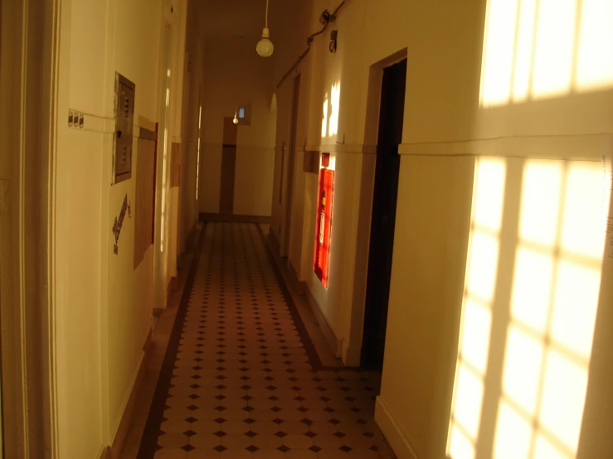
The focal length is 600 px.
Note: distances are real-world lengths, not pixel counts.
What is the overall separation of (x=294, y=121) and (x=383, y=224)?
18.5 ft

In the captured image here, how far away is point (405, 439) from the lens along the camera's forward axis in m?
3.81

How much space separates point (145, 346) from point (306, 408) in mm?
1663

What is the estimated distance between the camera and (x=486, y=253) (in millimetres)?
2777

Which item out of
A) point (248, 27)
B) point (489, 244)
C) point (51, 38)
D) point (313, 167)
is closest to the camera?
point (51, 38)

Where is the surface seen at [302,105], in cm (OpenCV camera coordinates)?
(-6, -188, 904)

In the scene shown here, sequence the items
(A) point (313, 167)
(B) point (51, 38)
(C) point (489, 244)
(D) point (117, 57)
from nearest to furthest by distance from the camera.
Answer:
(B) point (51, 38)
(C) point (489, 244)
(D) point (117, 57)
(A) point (313, 167)

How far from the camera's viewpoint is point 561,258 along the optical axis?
85.4 inches

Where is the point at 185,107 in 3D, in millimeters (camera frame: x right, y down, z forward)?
(-1880, -1899, 9242)

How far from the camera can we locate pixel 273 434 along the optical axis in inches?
164

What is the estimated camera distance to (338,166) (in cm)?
611

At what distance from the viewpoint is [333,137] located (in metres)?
6.50

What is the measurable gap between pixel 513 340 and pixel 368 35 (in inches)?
136

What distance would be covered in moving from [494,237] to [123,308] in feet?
7.95

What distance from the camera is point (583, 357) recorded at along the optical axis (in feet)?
6.59

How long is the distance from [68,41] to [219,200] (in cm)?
1420

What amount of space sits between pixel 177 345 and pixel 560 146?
180 inches

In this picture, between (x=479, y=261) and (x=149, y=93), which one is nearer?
(x=479, y=261)

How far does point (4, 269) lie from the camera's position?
7.29 feet

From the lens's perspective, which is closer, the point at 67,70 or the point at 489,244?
the point at 67,70

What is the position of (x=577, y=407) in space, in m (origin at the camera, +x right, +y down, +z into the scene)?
(0.92, 0.60, 2.02)

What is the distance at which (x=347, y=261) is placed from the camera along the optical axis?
5.61 meters

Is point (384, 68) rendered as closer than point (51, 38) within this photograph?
No
